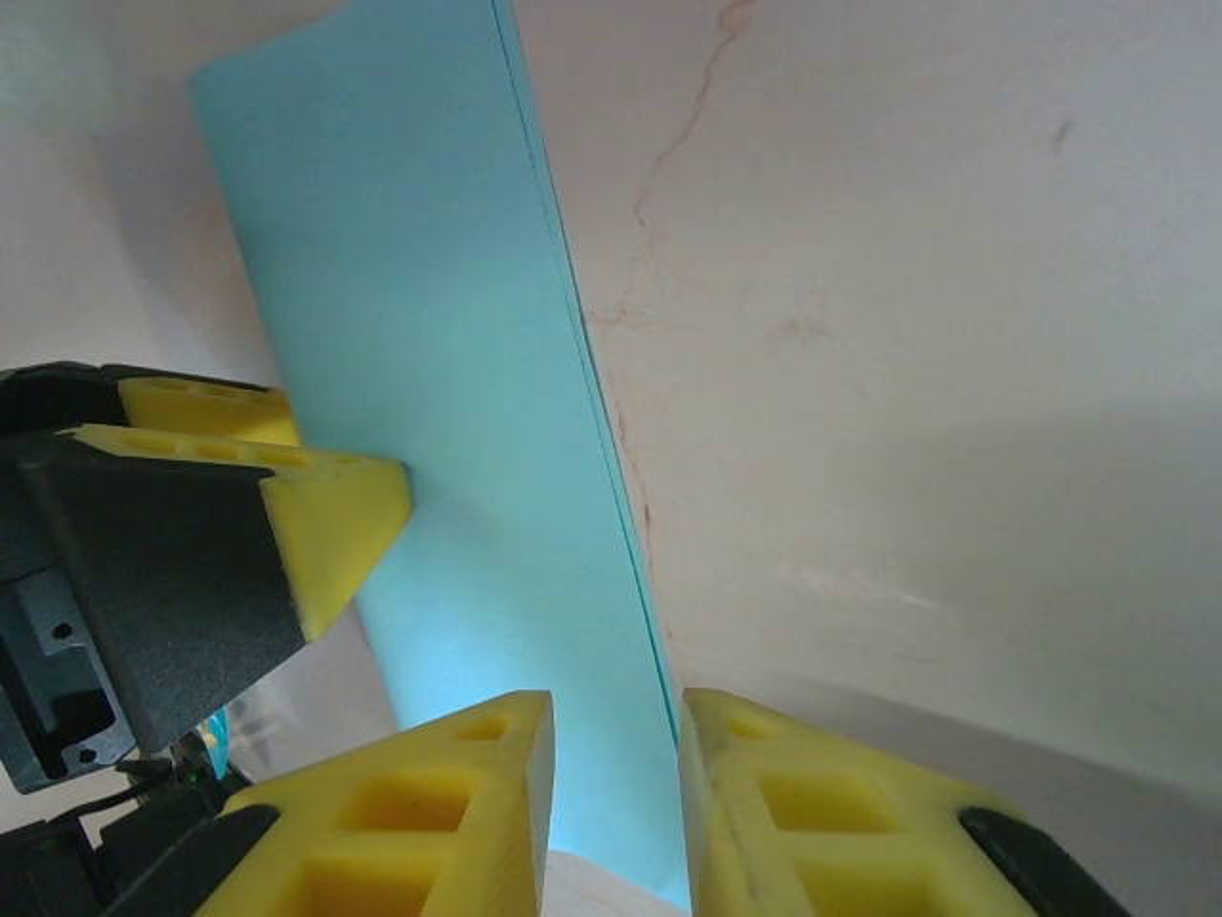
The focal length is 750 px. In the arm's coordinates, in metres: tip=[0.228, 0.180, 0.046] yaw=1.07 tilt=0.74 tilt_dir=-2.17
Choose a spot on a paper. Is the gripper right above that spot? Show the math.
Paper: at (375, 138)
Where the gripper would land: (771, 607)
Gap right in the picture ≈ -0.098 m
Gap up in the picture ≈ 0.068 m
Picture right, in the arm's axes = (cos(yaw), sin(yaw)) = (cos(1.07), sin(1.07)) = (0.480, 0.877)
Picture up, in the arm's axes = (-sin(yaw), cos(yaw)) = (-0.877, 0.480)
Move = gap right × picture right + gap up × picture up = -0.098 × (0.480, 0.877) + 0.068 × (-0.877, 0.480) = (-0.107, -0.053) m
New position = tip + move = (0.228, 0.180) + (-0.107, -0.053) = (0.121, 0.127) m
Distance to move = √((-0.107)² + (-0.053)²) = 0.119 m
Lined up (within 0.02 m)? 0.119 ≥ 0.02, so no
